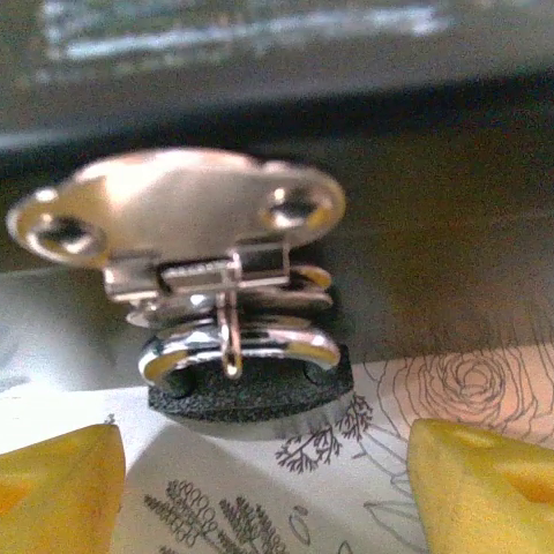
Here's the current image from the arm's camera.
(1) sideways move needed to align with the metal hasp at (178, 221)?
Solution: left by 10 mm
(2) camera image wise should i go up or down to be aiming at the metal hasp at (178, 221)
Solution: up
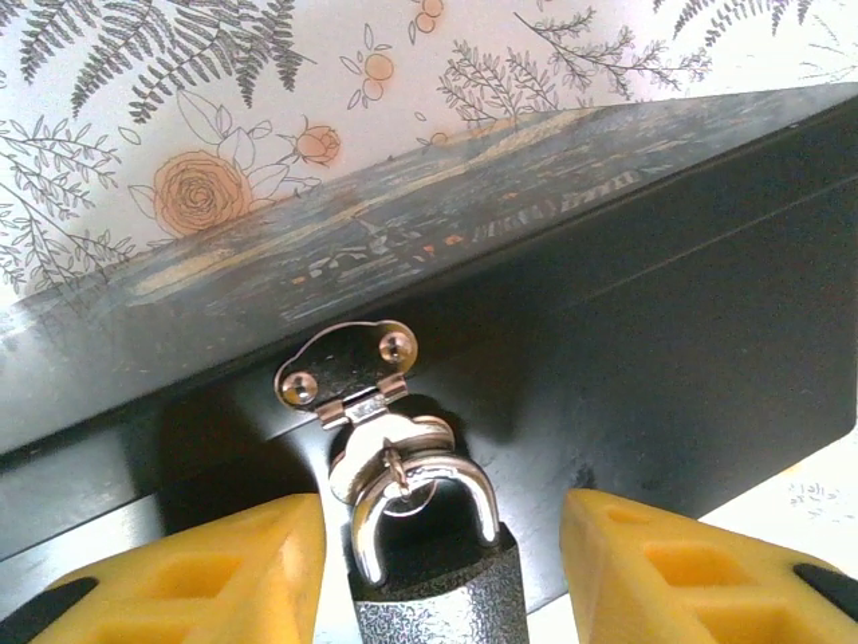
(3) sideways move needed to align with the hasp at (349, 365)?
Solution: left by 16 mm
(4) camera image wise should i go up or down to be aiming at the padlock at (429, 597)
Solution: down
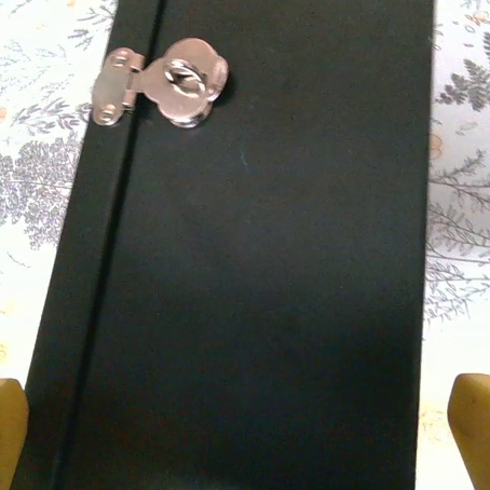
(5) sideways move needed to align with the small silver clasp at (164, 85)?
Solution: left by 18 mm
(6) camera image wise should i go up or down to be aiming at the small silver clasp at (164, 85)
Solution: up
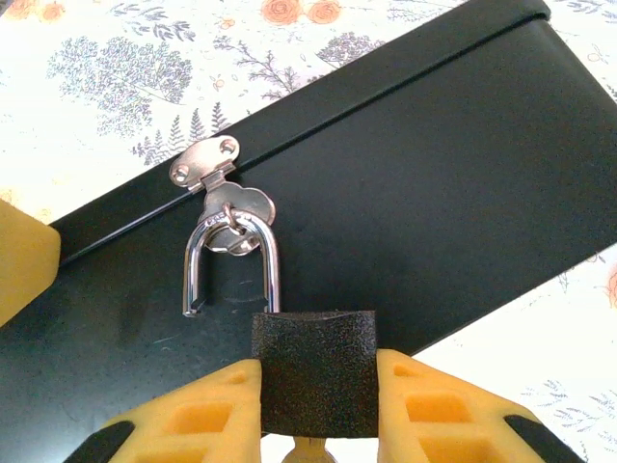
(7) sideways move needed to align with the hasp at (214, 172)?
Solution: left by 32 mm
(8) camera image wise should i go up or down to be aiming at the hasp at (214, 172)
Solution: up
